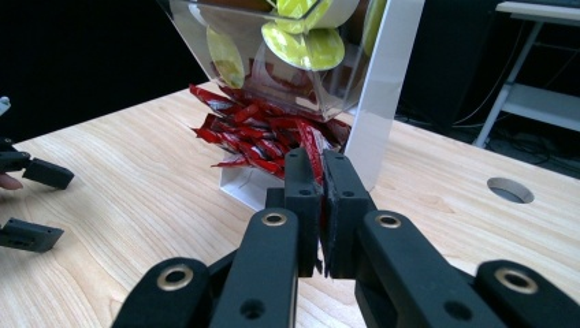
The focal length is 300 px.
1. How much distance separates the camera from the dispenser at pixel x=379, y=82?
Approximately 23.5 cm
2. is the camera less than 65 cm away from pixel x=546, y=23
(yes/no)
No
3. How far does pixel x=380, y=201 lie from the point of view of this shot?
Approximately 33.6 cm
